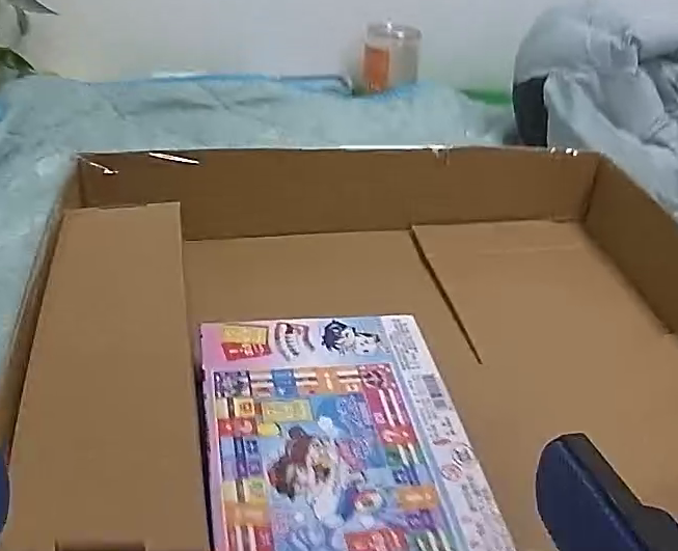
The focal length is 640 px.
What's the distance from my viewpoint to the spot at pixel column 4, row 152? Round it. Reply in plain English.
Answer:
It's roughly 0.62 m from the lens.
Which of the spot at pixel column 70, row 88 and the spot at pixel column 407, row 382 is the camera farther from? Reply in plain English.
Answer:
That would be the spot at pixel column 70, row 88.
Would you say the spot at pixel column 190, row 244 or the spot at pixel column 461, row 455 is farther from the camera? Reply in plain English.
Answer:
It's the spot at pixel column 190, row 244.
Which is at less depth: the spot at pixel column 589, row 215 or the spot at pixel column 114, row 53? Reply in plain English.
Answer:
The spot at pixel column 589, row 215 is the nearer one.
